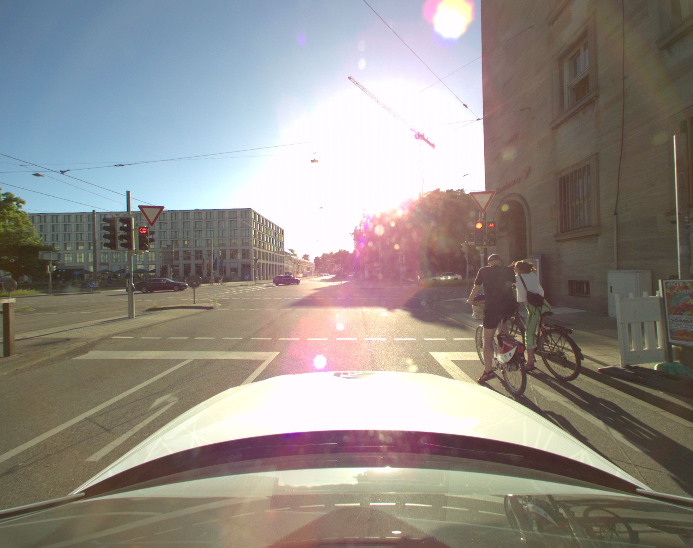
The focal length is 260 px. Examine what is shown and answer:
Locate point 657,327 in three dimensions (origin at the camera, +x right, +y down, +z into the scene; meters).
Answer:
(4.36, 0.77, 3.69)

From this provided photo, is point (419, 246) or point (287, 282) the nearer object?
point (287, 282)

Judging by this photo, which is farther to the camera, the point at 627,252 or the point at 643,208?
the point at 627,252

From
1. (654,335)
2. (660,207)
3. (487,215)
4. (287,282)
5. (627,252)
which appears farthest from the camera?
(287,282)

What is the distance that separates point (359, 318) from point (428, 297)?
28.4 ft

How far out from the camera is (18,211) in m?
42.8

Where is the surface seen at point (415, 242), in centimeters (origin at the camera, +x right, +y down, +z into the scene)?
(1039, -487, 4188)

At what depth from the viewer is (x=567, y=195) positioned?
906 centimetres

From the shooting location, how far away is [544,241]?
10.1m

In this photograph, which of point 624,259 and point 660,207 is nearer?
point 660,207

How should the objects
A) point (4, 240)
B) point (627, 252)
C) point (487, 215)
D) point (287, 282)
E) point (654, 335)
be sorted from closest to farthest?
point (654, 335), point (627, 252), point (487, 215), point (287, 282), point (4, 240)

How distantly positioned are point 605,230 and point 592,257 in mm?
909

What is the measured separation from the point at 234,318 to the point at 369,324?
487cm

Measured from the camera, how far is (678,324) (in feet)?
11.6

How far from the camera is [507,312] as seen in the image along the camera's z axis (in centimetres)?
357

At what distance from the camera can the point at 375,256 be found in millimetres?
45708

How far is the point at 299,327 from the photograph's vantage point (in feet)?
25.1

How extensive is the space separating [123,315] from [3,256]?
152 feet

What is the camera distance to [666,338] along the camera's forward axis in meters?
3.63

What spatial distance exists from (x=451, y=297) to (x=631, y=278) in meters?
9.43

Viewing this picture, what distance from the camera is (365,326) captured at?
777 centimetres

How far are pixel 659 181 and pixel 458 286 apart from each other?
17.9 metres

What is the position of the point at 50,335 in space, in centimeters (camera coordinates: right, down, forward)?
(-770, 161, 665)
